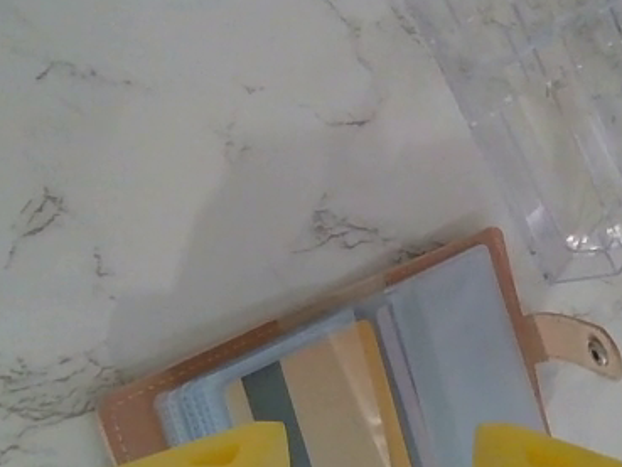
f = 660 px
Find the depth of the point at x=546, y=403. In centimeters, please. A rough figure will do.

28 cm.

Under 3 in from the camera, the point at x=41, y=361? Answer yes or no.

No.

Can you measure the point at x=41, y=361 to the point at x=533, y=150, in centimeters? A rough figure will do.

21 cm.

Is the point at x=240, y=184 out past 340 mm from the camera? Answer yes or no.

No.

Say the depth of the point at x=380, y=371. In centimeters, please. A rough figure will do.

21 cm.

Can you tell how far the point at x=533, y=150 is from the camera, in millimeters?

284 mm.

